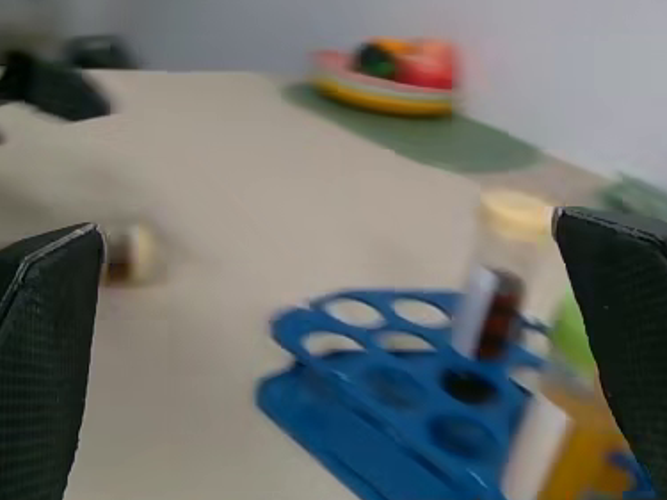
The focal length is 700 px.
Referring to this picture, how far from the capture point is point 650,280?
83 millimetres

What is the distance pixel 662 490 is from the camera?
82mm

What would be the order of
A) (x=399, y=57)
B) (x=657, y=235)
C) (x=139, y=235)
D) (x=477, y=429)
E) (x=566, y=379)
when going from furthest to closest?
1. (x=399, y=57)
2. (x=139, y=235)
3. (x=477, y=429)
4. (x=566, y=379)
5. (x=657, y=235)

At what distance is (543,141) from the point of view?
0.845 m

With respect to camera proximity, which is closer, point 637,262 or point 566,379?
point 637,262

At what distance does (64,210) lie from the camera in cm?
47.2

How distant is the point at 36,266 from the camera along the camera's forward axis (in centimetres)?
7.8

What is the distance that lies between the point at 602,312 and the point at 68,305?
0.225 feet

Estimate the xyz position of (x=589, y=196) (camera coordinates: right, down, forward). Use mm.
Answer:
(258, -54, 734)

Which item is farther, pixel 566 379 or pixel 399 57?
pixel 399 57

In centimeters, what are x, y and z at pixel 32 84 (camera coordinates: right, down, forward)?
(-14.2, -7.9, 32.2)

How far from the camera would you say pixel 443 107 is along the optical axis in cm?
86.9

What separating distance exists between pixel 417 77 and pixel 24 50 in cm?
61.6

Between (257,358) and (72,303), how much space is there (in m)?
0.289

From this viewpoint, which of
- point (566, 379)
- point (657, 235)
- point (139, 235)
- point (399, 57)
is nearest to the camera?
point (657, 235)

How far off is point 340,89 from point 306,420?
573 mm

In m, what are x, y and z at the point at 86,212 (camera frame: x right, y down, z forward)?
(-0.171, -0.026, 0.476)

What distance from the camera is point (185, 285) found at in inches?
16.48

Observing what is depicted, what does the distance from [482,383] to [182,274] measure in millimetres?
195

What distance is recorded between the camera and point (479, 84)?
89.7 cm

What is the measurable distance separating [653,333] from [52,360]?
0.068m

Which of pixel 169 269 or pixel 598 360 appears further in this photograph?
pixel 169 269

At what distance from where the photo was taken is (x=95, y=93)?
0.319 meters
